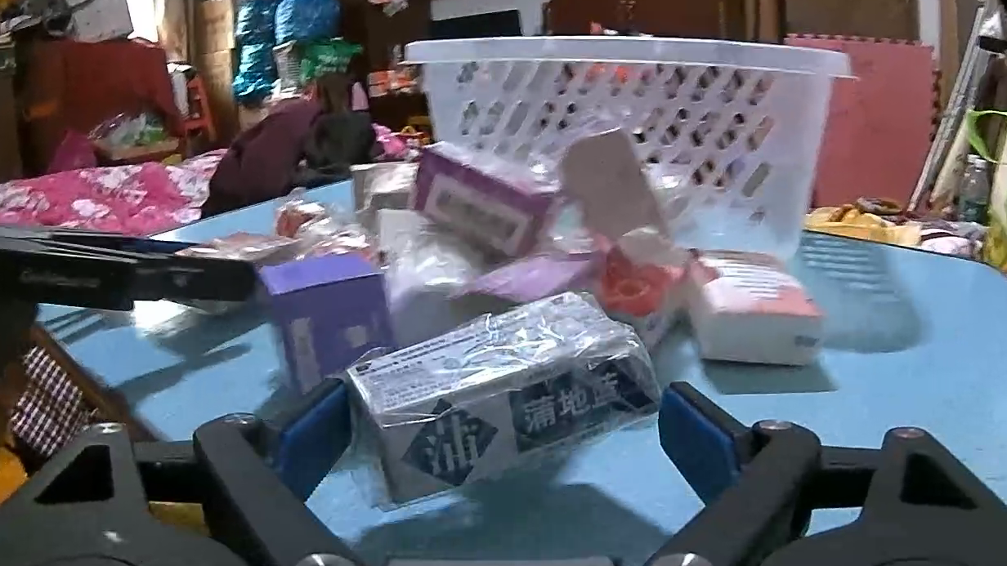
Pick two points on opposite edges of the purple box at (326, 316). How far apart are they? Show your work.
Actual size ~ 3.9 cm
Opposite edges: (277, 332), (386, 298)
Apparent size = sqrt((386 - 277)**2 + (332 - 298)**2) = 114 px
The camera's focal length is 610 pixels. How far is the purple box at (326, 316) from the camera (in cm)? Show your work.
Distance = focal length * actual size / apparent size = 610 * 3.9 / 114 = 20.9 cm
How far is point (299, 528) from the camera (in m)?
0.063
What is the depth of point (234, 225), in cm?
45.3
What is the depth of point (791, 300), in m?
0.237
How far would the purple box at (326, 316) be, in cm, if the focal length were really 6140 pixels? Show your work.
Distance = focal length * actual size / apparent size = 6140 * 3.9 / 114 = 210.1 cm
